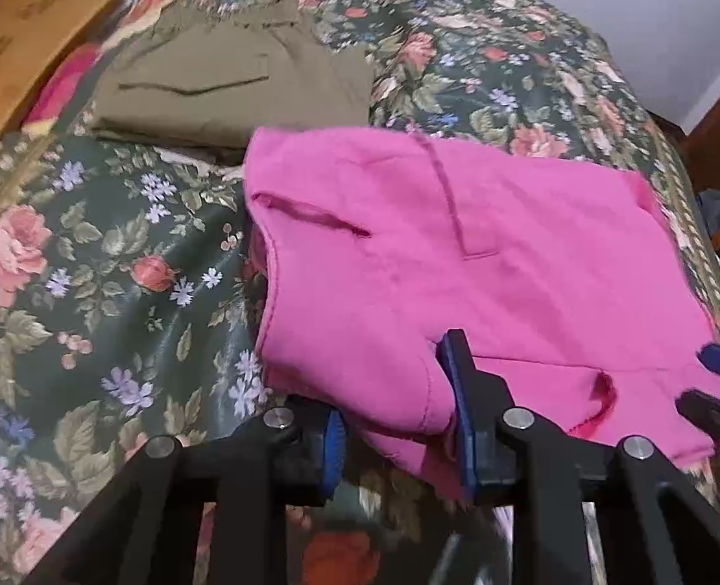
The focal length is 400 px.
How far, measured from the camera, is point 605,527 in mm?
61

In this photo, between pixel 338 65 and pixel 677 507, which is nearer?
pixel 677 507

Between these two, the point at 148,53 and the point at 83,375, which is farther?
the point at 148,53

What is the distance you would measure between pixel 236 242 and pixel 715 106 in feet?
8.348

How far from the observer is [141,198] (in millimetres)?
200

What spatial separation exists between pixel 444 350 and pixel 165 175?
20.4cm

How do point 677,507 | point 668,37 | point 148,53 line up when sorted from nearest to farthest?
1. point 677,507
2. point 148,53
3. point 668,37

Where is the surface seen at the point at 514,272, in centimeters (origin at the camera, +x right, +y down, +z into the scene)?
(6.7, -0.8, 16.5)

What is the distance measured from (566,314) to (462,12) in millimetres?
471

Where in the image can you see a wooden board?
(2,72)

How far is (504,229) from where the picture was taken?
17.8 cm

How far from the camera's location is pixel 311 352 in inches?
3.85

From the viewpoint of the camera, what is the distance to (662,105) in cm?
159.0

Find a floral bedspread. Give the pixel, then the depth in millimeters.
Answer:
[74,292], 166 millimeters

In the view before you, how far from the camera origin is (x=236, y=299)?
0.624ft

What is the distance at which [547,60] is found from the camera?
1.168 feet

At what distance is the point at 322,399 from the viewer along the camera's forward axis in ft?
0.321

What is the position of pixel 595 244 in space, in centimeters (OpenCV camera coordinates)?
(13.8, -2.5, 20.4)

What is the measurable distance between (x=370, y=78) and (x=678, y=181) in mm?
422
